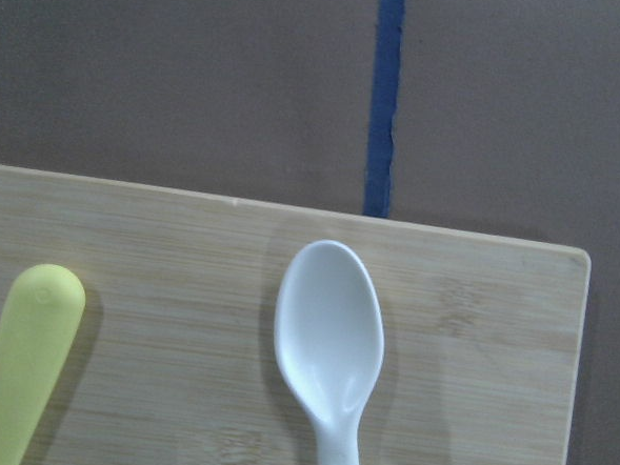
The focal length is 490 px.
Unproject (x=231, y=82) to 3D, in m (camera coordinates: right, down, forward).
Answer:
(-0.029, -0.054, 0.177)

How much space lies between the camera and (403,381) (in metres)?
0.17

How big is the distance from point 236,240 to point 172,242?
22 mm

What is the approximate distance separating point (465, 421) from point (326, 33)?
0.481 ft

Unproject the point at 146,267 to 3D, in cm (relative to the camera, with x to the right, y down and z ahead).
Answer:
(-5.5, 1.2, 16.6)

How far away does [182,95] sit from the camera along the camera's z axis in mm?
176

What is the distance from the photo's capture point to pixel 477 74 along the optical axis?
181 mm

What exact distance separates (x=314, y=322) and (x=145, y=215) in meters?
0.07

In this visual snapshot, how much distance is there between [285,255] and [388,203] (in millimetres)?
43

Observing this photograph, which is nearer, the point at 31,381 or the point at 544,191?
the point at 31,381

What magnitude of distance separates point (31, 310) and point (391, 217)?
4.90 inches

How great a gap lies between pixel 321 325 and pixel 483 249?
6.2 centimetres

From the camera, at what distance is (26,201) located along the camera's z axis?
164 millimetres

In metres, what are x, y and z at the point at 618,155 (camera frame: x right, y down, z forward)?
(0.114, -0.029, 0.181)

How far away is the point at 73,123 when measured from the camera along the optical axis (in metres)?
0.17

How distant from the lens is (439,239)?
0.558 ft

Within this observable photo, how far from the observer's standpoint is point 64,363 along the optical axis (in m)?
0.16

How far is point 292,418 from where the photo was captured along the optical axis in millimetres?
167

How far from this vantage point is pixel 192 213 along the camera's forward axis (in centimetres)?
16.7
